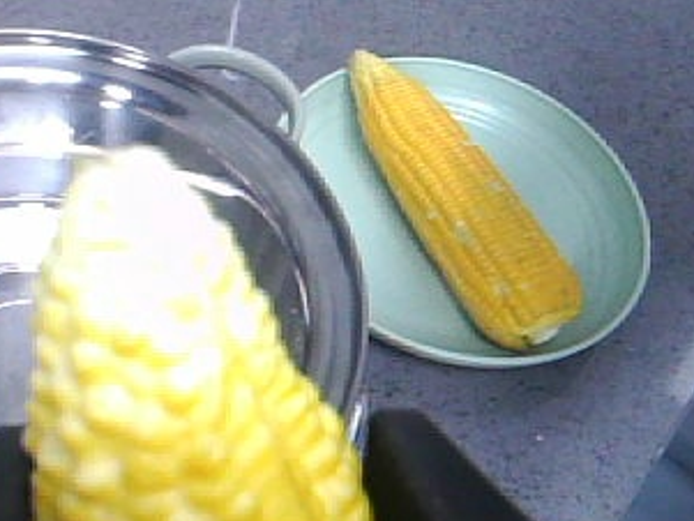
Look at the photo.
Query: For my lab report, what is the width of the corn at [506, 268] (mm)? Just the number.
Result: 53
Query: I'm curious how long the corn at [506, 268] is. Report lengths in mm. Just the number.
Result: 173
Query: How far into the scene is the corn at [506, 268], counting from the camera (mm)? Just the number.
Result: 534
